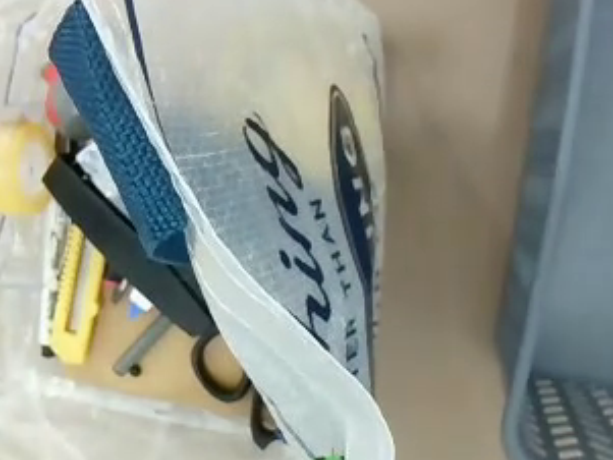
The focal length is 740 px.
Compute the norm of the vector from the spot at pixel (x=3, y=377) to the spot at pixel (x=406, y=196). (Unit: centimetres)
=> ~23.4cm
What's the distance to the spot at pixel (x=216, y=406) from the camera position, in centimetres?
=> ~38.8cm
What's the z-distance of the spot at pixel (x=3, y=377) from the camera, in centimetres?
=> ~36.4cm
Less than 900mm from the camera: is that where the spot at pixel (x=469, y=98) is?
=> yep
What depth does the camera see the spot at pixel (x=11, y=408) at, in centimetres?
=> ~35.3cm
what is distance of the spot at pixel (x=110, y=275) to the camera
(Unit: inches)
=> ~15.2in
